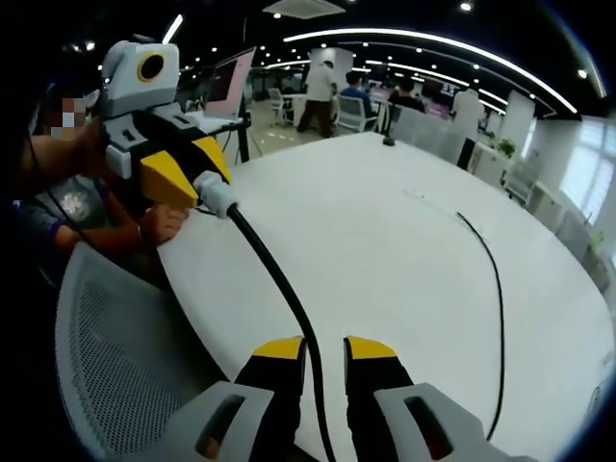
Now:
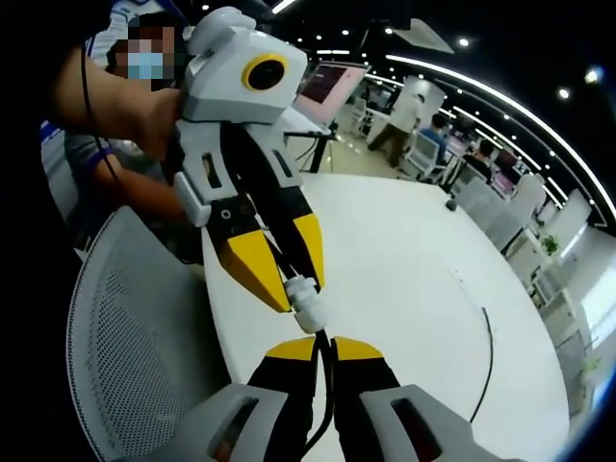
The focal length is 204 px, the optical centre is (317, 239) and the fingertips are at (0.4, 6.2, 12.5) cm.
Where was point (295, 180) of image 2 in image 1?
[192, 124]
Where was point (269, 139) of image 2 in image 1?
[169, 111]
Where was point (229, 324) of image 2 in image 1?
[204, 307]
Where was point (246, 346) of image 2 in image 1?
[230, 325]
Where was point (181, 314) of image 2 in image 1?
[158, 325]
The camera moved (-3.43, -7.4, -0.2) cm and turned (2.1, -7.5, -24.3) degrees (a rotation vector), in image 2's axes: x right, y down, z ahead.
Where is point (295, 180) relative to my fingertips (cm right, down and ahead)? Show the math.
Match in image 1: (192, 124)
Lens distortion: too large to triangulate
Depth ≈ 13.7 cm
Right of the camera = (x - centre x) · depth / focal length = (295 - 317) · 13.7 / 204 = -1.5 cm
Down from the camera = (y - centre y) · depth / focal length = (180 - 239) · 13.7 / 204 = -4.0 cm
Offset = (right, down, depth) - fingertips = (-1.5, -4.0, 13.7) - (0.4, 6.2, 12.5) = (-1.9, -10.2, 1.2) cm
If I closed now, would that point be between the fingertips? no
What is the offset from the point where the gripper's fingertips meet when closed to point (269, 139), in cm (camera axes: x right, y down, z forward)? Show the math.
Match in image 1: (169, 111)
Lens distortion: too large to triangulate
Depth ≈ 13.4 cm
Right of the camera ≈ -3.5 cm
Down from the camera ≈ -7.4 cm
Offset = (right, down, depth) - fingertips = (-3.5, -7.4, 13.4) - (0.4, 6.2, 12.5) = (-3.9, -13.6, 0.9) cm
If I closed now, would that point be between the fingertips? no
